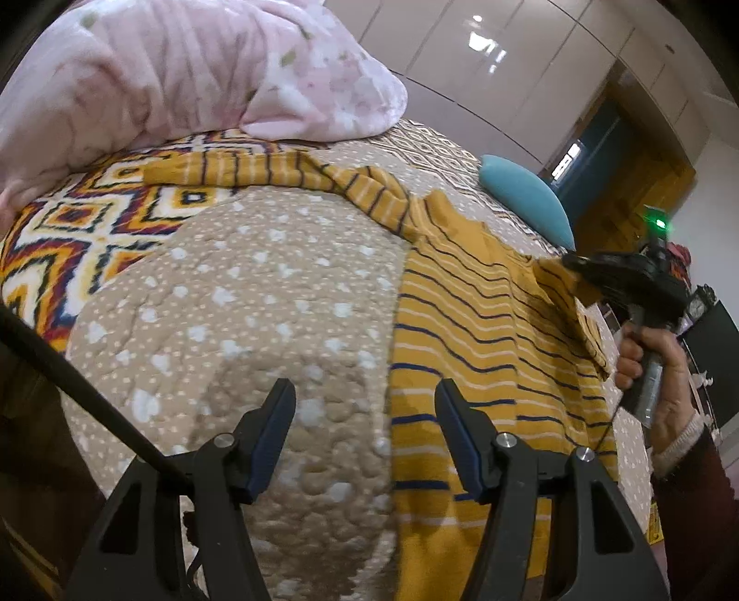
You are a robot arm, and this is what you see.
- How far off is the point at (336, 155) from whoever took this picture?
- The depth is 17.9in.
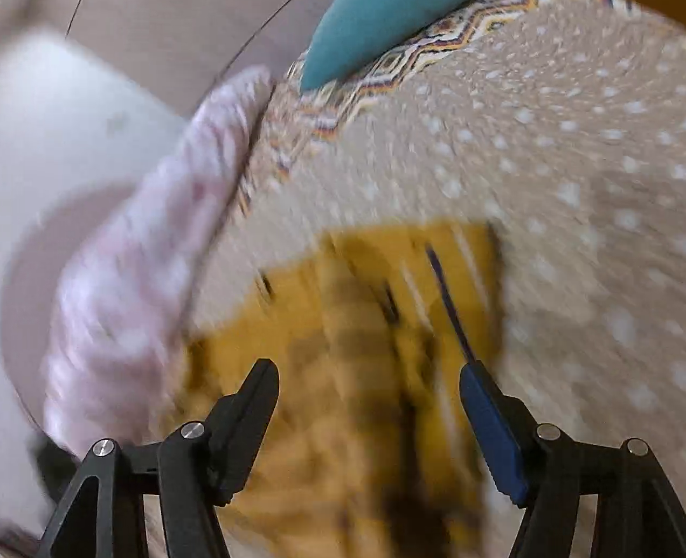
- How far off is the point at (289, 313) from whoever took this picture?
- The depth is 13.1in.
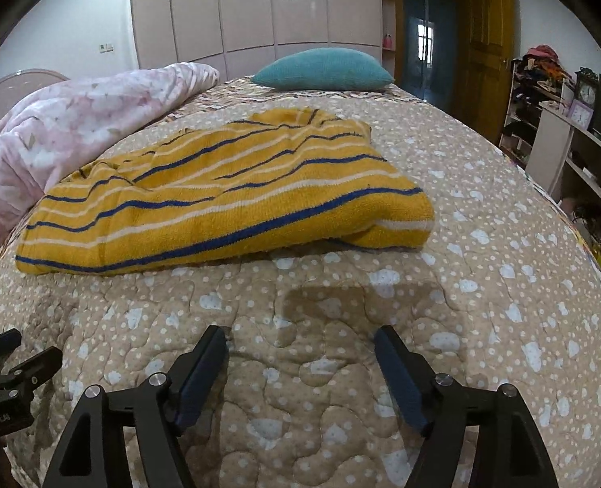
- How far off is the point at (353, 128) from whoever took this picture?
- The depth is 7.6in.
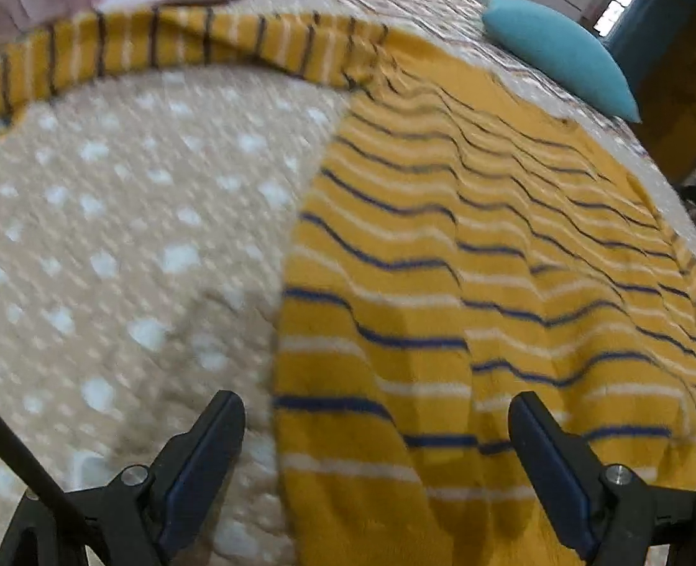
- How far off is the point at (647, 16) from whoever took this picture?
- The depth is 70.4in.
